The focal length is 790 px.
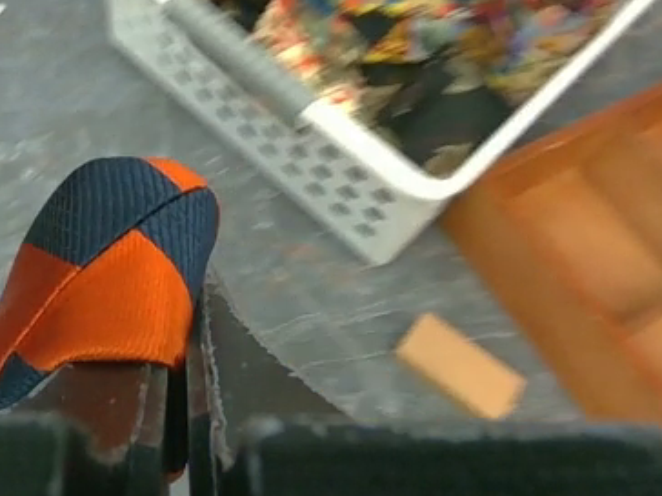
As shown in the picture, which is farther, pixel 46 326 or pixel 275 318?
pixel 275 318

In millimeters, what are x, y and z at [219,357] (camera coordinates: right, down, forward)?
(-14, 13, 96)

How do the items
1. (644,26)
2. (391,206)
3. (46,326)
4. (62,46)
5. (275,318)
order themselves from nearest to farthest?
1. (46,326)
2. (391,206)
3. (275,318)
4. (62,46)
5. (644,26)

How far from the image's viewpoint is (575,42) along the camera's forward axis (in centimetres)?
36.1

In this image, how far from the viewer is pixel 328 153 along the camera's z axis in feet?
1.12

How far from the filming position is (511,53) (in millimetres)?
360

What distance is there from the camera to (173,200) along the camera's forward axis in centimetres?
11.1

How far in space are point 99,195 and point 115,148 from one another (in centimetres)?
28.3

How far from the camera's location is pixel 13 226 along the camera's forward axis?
1.136 ft

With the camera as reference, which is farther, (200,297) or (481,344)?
(481,344)

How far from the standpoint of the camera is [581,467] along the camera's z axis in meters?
0.04

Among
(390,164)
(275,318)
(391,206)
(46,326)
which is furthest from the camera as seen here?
(275,318)

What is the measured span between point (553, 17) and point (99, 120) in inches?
8.54

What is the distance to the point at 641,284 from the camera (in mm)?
408

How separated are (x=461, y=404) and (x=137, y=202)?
0.27 m

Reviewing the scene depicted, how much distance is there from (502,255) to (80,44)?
0.790ft

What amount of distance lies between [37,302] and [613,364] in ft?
0.93

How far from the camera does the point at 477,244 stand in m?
0.38

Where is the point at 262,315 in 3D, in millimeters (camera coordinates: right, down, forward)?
(-32, 30, 356)

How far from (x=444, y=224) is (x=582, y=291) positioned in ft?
0.25

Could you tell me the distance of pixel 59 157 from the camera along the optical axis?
37.0 cm

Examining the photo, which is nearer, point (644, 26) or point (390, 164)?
point (390, 164)

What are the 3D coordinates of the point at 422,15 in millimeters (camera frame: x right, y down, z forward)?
(45, -118, 403)
